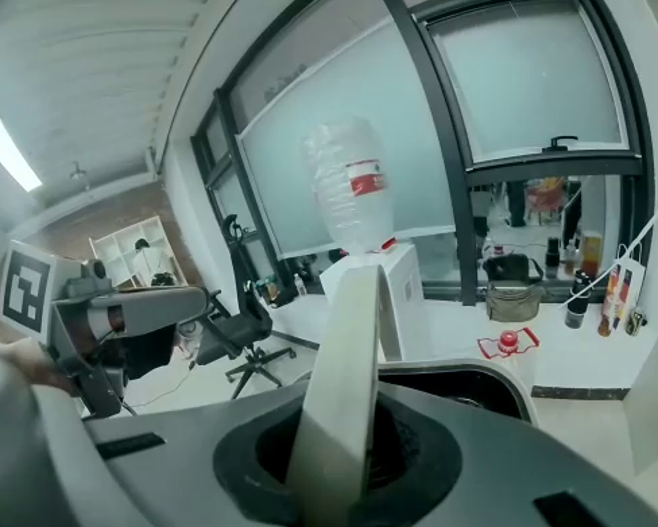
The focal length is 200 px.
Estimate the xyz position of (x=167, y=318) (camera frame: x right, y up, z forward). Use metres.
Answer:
(-0.144, -0.047, 0.153)

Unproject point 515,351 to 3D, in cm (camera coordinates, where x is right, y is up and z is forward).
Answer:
(65.6, -30.2, 51.5)

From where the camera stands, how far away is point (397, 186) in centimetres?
108.3

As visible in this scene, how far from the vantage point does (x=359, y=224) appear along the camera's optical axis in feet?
2.14

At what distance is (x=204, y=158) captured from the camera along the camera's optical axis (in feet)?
7.75

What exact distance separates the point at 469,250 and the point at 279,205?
4.980 feet

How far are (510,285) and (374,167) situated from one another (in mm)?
1041

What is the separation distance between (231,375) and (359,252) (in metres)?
1.71

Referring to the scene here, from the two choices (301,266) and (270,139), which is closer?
(270,139)

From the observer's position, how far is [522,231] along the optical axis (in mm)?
861

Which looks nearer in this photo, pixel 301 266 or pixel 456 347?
pixel 456 347

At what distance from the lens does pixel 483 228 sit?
0.97m

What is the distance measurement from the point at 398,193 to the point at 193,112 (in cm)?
244.2

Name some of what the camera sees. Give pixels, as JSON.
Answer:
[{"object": "single white handle", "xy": [347, 364]}]

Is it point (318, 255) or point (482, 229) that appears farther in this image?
point (318, 255)

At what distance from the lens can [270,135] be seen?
1519 mm

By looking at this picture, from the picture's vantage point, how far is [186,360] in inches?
83.72

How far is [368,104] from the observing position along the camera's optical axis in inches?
38.42
